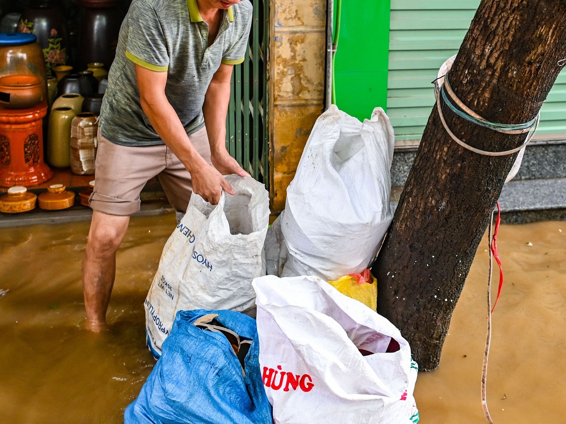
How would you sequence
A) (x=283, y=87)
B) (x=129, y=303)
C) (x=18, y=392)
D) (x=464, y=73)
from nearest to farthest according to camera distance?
(x=464, y=73) → (x=18, y=392) → (x=129, y=303) → (x=283, y=87)

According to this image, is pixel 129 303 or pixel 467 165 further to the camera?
pixel 129 303

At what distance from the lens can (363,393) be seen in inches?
85.0

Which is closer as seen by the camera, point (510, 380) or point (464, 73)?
point (464, 73)

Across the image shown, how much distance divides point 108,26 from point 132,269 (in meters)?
3.40

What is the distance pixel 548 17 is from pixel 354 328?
1.19m

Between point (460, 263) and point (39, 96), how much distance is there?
3.30 meters

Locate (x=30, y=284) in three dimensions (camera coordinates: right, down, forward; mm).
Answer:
(-1263, 363, 3697)

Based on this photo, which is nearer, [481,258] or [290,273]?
[290,273]

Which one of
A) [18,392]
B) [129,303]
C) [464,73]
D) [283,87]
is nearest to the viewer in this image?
[464,73]

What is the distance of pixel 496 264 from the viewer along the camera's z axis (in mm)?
3913

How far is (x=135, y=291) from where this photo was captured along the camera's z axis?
3.62m

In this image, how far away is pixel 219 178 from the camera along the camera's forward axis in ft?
9.17

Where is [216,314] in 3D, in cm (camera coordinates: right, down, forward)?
(-24, 37, 260)

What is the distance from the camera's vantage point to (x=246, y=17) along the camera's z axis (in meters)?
2.97

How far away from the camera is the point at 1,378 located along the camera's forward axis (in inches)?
116

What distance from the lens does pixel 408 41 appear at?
444 centimetres

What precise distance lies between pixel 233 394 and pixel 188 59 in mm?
1303

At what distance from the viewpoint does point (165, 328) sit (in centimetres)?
284

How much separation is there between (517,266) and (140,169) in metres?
2.11

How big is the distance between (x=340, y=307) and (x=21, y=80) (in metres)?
3.29

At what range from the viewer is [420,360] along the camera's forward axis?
2.89 meters

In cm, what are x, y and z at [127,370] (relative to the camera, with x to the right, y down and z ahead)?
(-63, 65, 296)
